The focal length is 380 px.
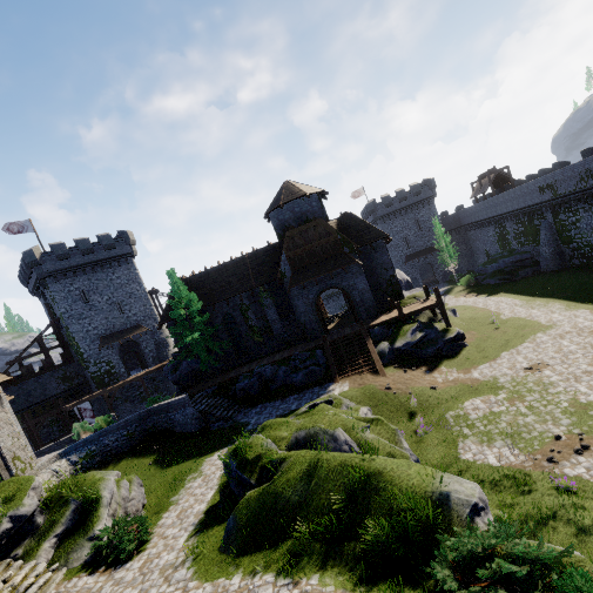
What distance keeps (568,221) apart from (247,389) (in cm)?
3681

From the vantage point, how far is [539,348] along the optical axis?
73.5ft

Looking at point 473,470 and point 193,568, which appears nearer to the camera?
point 193,568

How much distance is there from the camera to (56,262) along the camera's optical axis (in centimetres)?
4365

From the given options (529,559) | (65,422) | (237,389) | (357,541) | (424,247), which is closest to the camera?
(529,559)

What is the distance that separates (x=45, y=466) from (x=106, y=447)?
3.31 meters

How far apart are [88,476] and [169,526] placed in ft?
16.7

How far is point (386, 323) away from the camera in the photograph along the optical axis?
98.0 feet

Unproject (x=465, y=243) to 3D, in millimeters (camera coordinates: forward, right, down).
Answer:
(66160, 30154, -9279)

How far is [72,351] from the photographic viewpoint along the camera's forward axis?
4641cm

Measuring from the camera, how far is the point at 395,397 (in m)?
21.2

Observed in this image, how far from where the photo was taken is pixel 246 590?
8610 mm

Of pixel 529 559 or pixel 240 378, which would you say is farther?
pixel 240 378

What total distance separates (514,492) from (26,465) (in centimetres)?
2292

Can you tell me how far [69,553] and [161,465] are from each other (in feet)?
29.9

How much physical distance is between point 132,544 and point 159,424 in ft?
46.0

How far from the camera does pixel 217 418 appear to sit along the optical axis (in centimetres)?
2572

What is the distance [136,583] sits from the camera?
35.6 ft

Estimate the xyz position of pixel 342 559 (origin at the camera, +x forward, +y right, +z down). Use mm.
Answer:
(8630, 1106, 6302)

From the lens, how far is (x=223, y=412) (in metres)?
25.7

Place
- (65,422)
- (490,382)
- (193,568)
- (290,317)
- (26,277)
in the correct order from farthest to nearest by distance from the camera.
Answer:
(26,277), (65,422), (290,317), (490,382), (193,568)

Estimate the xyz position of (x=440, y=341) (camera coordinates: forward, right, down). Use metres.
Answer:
(26.09, 10.27, 3.20)

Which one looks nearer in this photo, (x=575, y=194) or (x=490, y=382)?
(x=490, y=382)
